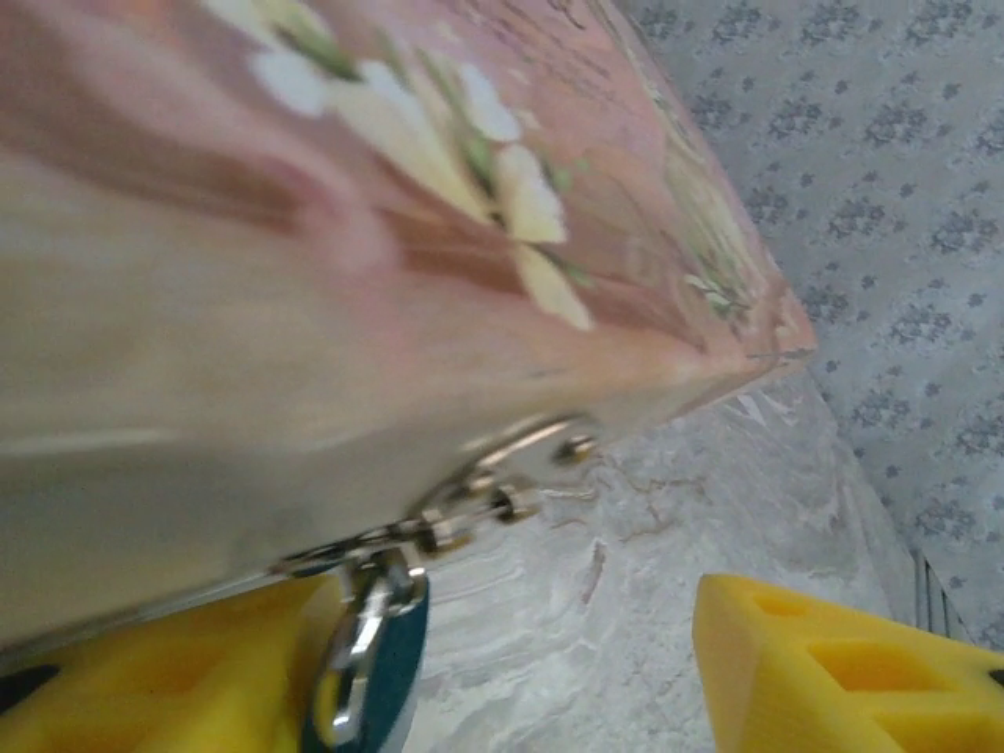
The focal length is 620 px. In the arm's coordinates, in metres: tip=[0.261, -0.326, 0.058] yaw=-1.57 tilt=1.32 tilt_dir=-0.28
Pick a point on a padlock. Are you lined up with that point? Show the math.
Padlock: pixel (396, 647)
Going straight down, the gripper lands at: (352, 671)
Error right in the image ≈ -0.021 m, ignoring height (the point only appears right of the landing spot because of the viewpoint)
Error up in the image ≈ -0.011 m, ignoring height (the point only appears above the landing spot because of the viewpoint)
Image right, in the arm's axes = (cos(yaw), sin(yaw)) = (cos(-1.57), sin(-1.57)) = (0.001, -1.000)
Image up, in the arm's axes = (-sin(yaw), cos(yaw)) = (1.000, 0.001)
Move = error right × image right + error up × image up = -0.021 × (0.001, -1.000) + (-0.011) × (1.000, 0.001) = (-0.011, 0.021) m
New position = tip + move = (0.261, -0.326) + (-0.011, 0.021) = (0.250, -0.305) m
Distance to move = √((-0.011)² + 0.021²) = 0.024 m
Lined up (within 0.02 m)? 0.024 ≥ 0.02, so no
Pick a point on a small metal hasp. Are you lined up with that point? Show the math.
Small metal hasp: pixel (502, 471)
Going straight down, the gripper lands at: (352, 671)
Error right in the image ≈ -0.028 m, ignoring height (the point only appears right of the landing spot because of the viewpoint)
Error up in the image ≈ 0.000 m
Image right, in the arm's axes = (cos(yaw), sin(yaw)) = (cos(-1.57), sin(-1.57)) = (0.001, -1.000)
Image up, in the arm's axes = (-sin(yaw), cos(yaw)) = (1.000, 0.001)
Move = error right × image right + error up × image up = -0.028 × (0.001, -1.000) + 0.000 × (1.000, 0.001) = (0.000, 0.028) m
New position = tip + move = (0.261, -0.326) + (0.000, 0.028) = (0.261, -0.298) m
Distance to move = √(0.000² + 0.028²) = 0.028 m
Lined up (within 0.02 m)? 0.028 ≥ 0.02, so no
